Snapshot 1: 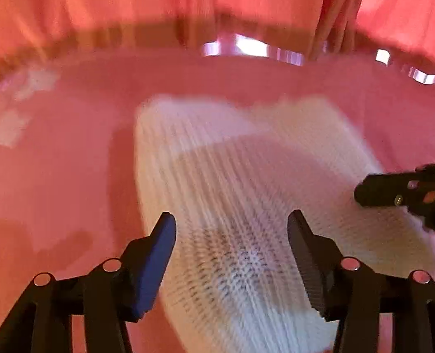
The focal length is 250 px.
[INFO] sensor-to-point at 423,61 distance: 0.499 metres
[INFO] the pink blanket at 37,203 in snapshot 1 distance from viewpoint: 0.234 metres
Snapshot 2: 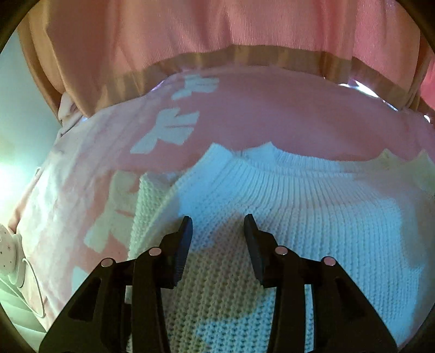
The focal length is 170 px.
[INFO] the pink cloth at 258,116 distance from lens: 0.231 metres
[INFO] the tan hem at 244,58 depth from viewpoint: 0.302 metres
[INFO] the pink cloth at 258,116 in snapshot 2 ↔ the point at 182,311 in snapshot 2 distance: 0.247 metres
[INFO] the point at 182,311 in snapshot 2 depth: 0.078 metres
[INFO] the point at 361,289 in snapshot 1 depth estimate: 0.064 metres
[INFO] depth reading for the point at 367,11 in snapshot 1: 0.445 metres
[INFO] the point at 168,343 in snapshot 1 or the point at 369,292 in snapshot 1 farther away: the point at 168,343 in snapshot 1
